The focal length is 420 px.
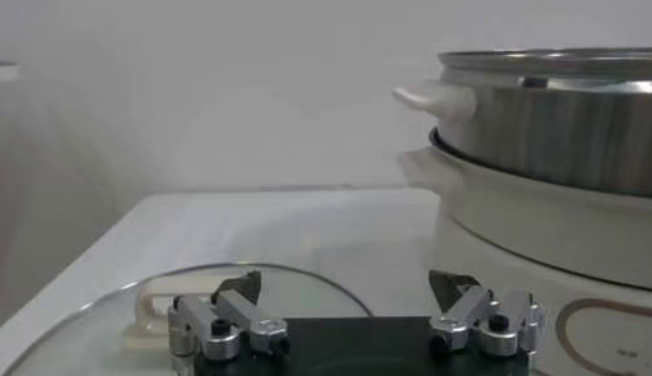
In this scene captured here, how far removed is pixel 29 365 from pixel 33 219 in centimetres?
48.7

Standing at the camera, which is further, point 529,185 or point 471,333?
point 529,185

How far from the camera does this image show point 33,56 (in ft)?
2.038

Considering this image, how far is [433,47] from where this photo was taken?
0.624 metres

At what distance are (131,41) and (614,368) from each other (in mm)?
675

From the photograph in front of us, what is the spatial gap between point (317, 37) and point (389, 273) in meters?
0.367

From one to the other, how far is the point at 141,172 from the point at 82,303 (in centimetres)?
32.8

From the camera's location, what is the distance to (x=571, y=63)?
0.231 meters

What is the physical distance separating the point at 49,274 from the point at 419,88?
74.3 cm

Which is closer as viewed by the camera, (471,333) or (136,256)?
(471,333)

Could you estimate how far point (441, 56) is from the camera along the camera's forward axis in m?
0.346

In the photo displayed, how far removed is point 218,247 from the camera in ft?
1.651

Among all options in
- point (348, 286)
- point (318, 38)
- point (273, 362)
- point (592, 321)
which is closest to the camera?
point (273, 362)

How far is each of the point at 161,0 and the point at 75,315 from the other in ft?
1.463

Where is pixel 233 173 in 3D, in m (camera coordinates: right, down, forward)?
(-0.152, -0.023, 0.687)

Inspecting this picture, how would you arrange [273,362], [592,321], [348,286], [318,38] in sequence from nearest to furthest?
[273,362], [592,321], [348,286], [318,38]

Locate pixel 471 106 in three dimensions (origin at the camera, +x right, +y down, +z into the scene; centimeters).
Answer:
(10.1, -5.6, 28.8)

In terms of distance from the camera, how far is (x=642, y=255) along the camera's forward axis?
23.6 cm

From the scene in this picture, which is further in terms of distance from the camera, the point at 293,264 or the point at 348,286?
the point at 293,264

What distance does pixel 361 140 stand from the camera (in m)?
0.671

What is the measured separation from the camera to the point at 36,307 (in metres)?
0.391

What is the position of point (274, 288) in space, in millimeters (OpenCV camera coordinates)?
(-50, 98, 411)

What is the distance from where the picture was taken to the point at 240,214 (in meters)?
0.597
